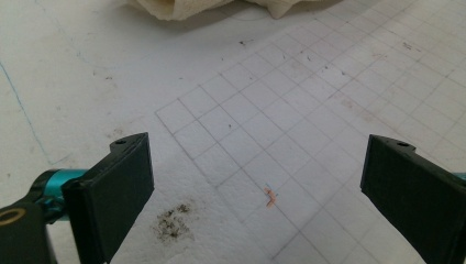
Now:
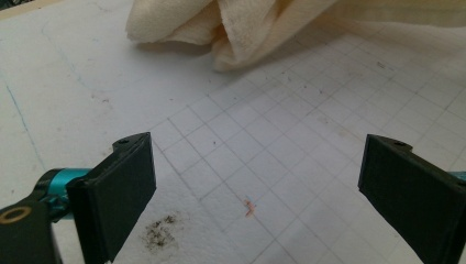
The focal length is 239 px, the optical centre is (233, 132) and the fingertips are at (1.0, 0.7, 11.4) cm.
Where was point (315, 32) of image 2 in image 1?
[335, 9]
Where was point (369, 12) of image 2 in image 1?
out of view
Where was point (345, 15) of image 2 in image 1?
out of view
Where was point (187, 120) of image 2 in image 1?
[199, 101]
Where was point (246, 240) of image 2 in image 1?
[268, 232]
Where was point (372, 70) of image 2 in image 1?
[397, 52]
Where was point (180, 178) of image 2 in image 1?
[194, 164]
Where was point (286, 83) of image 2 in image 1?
[305, 63]
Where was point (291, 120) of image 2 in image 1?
[313, 103]
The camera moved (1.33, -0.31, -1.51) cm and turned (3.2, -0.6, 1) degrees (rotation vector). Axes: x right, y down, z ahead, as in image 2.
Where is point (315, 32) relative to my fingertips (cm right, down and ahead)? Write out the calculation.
Match in image 1: (335, 9)
Lens distortion: small
Without the rotation = (335, 9) rotated by (-3.2, 0.6, -1) degrees = (333, 23)
Parallax in x = 333 - 315 = 18 px
Pixels from centre = 333 - 233 = 100 px
Depth = (focal length * move right - pixels from centre * move ahead) / parallax = (239 * 1.33 - 100 * (-1.51)) / 18 = (317.87 - (-151)) / 18 = 468.87 / 18 = 26.0 cm
Right of the camera ~ 9.1 cm
Down from the camera ~ -11.0 cm
Offset = (right, down, depth) - fingertips = (9.1, -11.0, 26.0) - (1.0, 0.7, 11.4) = (8.1, -11.7, 14.6) cm
Between the fingers? no
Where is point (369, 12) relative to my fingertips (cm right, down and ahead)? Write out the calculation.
Match in image 1: out of view, so can't triangulate
Depth by eye ~ 23.7 cm
Right of the camera ~ 13.7 cm
Down from the camera ~ -12.0 cm
Offset = (right, down, depth) - fingertips = (13.7, -12.0, 23.7) - (1.0, 0.7, 11.4) = (12.7, -12.7, 12.3) cm
Between the fingers? no
